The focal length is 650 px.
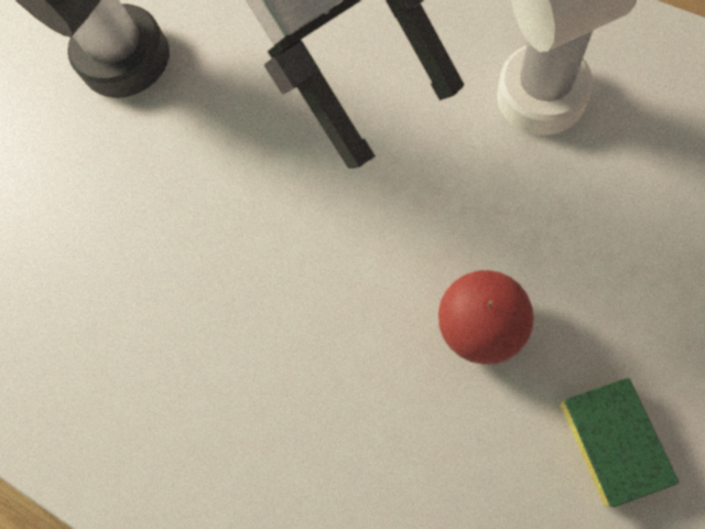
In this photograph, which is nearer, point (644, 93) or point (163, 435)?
point (163, 435)

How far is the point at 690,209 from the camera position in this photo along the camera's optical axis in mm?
604

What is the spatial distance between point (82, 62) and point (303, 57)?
14.63 inches

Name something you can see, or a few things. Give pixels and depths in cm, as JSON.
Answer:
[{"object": "sponge", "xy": [618, 443], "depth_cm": 52.3}]

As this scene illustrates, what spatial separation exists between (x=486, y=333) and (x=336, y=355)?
0.148m

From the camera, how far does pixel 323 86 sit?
438 mm

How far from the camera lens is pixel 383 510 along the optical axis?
1.803 ft

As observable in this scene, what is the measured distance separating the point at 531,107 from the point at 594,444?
0.312 meters

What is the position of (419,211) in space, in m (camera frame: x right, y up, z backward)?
(0.065, 0.052, -0.634)

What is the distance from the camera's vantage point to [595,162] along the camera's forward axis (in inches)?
24.79

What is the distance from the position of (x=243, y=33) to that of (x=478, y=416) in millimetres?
478

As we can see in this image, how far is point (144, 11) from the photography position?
70.4cm

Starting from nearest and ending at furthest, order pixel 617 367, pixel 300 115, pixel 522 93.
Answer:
pixel 617 367 → pixel 522 93 → pixel 300 115

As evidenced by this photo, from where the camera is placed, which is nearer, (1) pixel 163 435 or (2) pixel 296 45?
(2) pixel 296 45

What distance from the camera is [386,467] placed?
561 mm

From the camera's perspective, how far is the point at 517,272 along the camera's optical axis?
23.74 inches

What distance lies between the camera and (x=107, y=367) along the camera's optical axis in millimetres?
617

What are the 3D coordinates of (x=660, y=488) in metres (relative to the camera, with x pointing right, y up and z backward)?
(0.244, -0.178, -0.509)
